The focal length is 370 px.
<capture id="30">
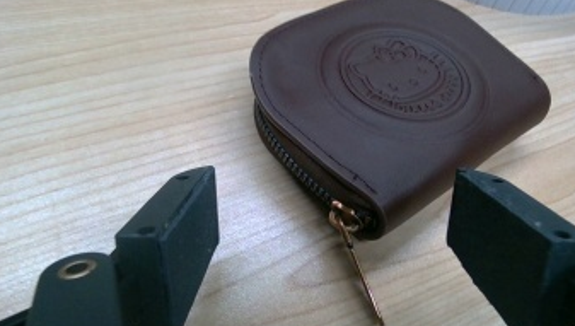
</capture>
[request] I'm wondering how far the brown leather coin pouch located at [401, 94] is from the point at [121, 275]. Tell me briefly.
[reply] 10.4 centimetres or so.
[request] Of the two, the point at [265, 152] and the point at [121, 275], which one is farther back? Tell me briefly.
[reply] Farther: the point at [265, 152]
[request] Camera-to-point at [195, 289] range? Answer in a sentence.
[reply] I'd say 8.2 centimetres.
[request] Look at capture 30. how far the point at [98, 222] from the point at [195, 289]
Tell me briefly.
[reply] About 5.5 centimetres apart.
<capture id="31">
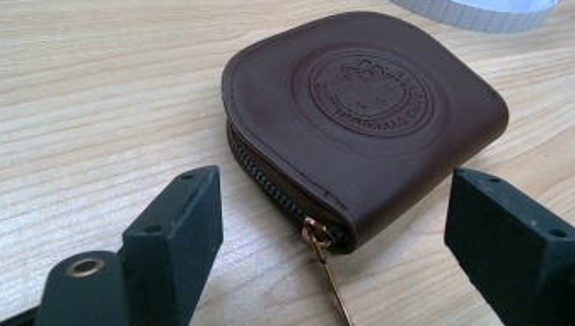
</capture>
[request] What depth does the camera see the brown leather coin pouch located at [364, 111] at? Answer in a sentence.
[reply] The camera is 13.5 centimetres from the brown leather coin pouch located at [364, 111].
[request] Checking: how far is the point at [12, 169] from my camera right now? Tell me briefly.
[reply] About 12.9 centimetres.
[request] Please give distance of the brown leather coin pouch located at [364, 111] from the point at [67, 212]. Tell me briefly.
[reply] Roughly 10.7 centimetres in a straight line.
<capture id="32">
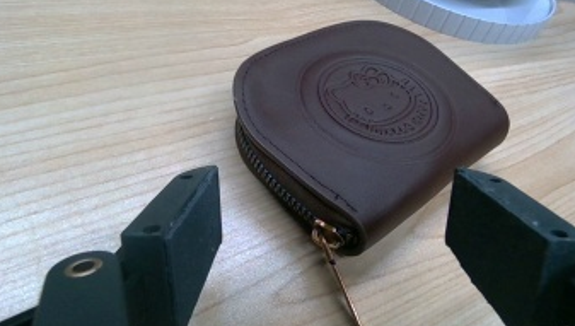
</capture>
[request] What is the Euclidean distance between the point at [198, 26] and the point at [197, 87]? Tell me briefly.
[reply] Best guess: 4.8 centimetres.
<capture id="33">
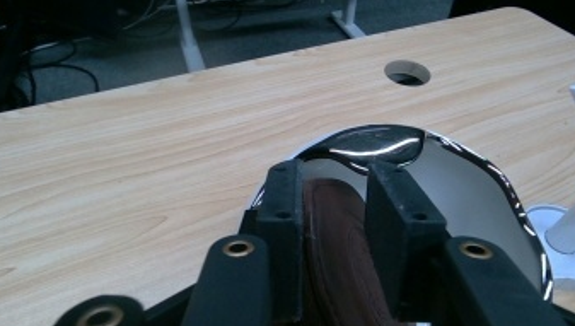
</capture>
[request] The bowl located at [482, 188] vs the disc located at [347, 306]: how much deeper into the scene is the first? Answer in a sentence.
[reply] It's 7.9 centimetres deeper.
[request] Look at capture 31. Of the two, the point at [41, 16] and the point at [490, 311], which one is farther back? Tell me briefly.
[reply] the point at [41, 16]
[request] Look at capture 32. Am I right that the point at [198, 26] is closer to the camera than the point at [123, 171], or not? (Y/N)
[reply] N
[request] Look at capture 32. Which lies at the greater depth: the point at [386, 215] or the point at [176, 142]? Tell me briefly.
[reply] the point at [176, 142]
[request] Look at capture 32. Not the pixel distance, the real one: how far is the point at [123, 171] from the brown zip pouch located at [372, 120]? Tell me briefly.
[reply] Around 9.4 centimetres, point to point.
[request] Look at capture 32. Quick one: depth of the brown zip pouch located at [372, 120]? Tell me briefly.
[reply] Roughly 13.8 centimetres.
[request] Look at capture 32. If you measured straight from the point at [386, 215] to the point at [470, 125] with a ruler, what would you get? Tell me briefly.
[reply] Around 6.0 centimetres.
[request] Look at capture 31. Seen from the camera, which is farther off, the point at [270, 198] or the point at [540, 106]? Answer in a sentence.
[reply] The point at [540, 106] is deeper.
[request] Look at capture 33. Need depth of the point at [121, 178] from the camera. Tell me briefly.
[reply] Somewhere near 29.7 centimetres.
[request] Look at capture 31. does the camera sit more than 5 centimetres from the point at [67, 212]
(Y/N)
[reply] Y
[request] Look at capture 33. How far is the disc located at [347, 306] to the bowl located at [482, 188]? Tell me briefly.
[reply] 11.3 centimetres or so.
